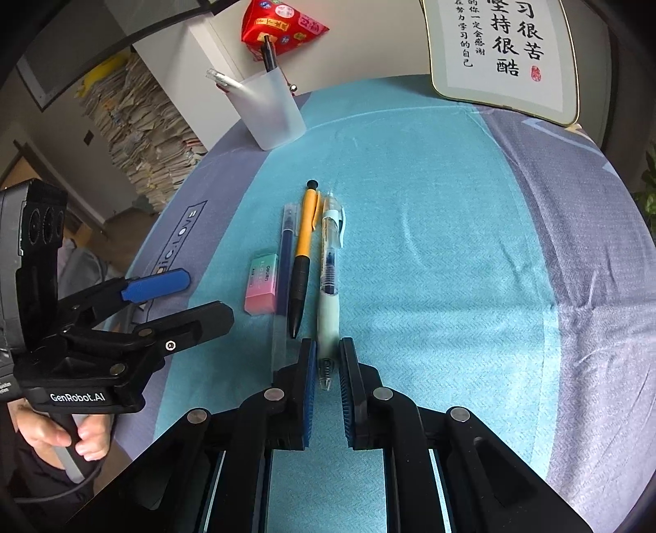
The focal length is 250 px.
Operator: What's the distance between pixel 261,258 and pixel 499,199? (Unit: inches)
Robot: Roughly 6.8 in.
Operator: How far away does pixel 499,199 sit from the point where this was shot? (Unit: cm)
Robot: The camera is 13.8 cm from pixel 499,199.
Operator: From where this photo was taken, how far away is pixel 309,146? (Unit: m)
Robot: 0.252 m or so.
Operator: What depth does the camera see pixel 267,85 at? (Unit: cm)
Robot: About 21.1 cm from the camera.
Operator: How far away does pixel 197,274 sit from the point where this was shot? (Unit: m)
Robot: 0.202 m.
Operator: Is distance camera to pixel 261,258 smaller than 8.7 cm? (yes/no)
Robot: No.
